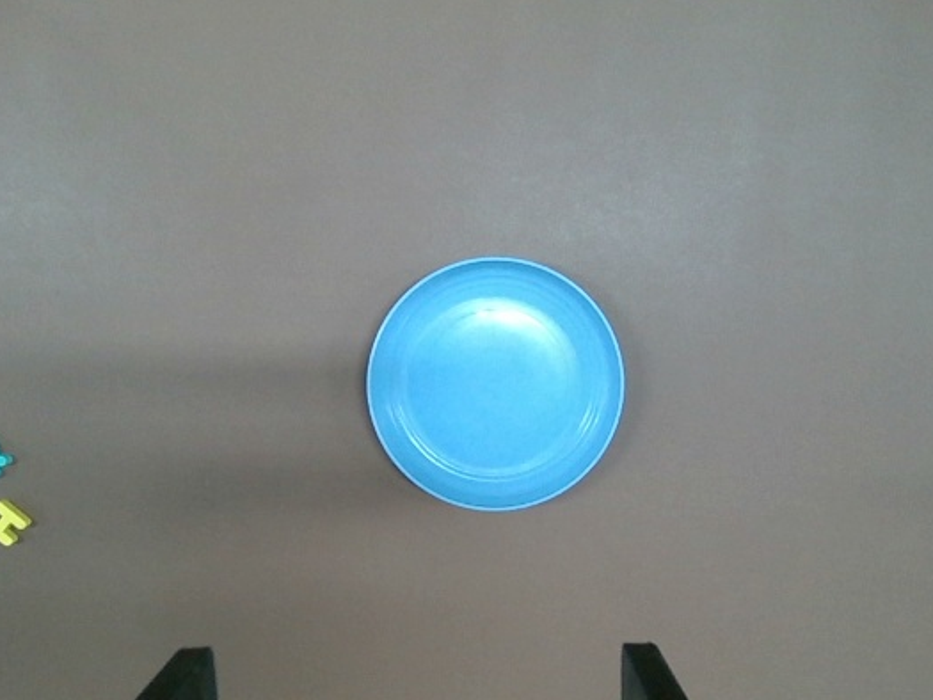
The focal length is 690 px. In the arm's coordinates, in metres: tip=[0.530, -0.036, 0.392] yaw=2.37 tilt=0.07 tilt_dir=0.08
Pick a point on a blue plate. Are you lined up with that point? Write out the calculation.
Blue plate: at (498, 382)
Spot straight below the gripper: (471, 395)
Offset right in the picture ≈ 0.021 m
Offset up in the picture ≈ 0.010 m
Picture right, in the arm's axes = (cos(yaw), sin(yaw)) = (cos(2.37), sin(2.37)) = (-0.717, 0.697)
Picture up, in the arm's axes = (-sin(yaw), cos(yaw)) = (-0.697, -0.717)
Move = offset right × picture right + offset up × picture up = 0.021 × (-0.717, 0.697) + 0.010 × (-0.697, -0.717) = (-0.022, 0.007) m
Goal = tip + move = (0.530, -0.036) + (-0.022, 0.007) = (0.508, -0.029) m
Length of the move = √((-0.022)² + 0.007²) = 0.023 m
Lined up (within 0.02 m)? 0.023 ≥ 0.02, so no
